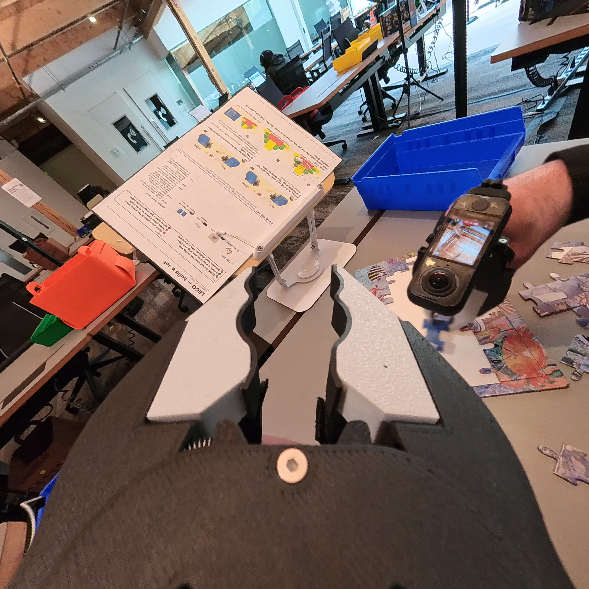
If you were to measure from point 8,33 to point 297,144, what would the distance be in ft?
21.12

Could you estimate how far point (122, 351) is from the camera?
1779 mm

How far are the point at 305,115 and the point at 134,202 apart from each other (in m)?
2.32

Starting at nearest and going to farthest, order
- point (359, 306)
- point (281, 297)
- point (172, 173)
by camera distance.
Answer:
1. point (359, 306)
2. point (172, 173)
3. point (281, 297)

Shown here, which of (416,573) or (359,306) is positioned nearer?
(416,573)

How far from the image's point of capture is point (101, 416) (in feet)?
0.20

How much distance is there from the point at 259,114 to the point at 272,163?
12.9 centimetres

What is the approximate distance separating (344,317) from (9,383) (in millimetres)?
2224

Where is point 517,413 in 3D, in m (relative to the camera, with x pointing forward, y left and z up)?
(0.289, -0.261, -0.139)

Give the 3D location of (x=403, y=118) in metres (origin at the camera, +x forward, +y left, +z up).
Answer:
(2.765, -1.220, 1.969)

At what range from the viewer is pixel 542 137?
1.63 metres

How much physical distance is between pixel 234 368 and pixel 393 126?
11.692ft

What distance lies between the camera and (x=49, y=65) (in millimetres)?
4859

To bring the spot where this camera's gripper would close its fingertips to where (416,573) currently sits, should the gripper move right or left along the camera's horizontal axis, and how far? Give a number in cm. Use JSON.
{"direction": "right", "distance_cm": 1.8}

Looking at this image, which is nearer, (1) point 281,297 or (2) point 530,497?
(2) point 530,497

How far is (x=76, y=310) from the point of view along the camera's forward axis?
1353mm

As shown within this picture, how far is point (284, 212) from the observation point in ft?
1.67

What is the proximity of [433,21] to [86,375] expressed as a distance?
4864 millimetres

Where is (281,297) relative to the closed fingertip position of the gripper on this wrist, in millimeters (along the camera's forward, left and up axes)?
(468, 34, -24)

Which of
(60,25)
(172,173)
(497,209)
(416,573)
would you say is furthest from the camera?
(60,25)

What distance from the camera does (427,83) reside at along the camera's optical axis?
123.95 inches

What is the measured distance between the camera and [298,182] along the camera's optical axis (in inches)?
20.88

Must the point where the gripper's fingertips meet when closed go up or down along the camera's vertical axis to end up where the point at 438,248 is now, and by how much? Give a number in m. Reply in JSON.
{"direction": "up", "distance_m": 0.026}

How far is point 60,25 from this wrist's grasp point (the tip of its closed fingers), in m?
7.18

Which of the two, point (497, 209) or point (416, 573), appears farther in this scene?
point (497, 209)

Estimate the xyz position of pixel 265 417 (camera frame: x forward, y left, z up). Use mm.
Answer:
(437, 51, -217)

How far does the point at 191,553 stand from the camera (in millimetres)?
39
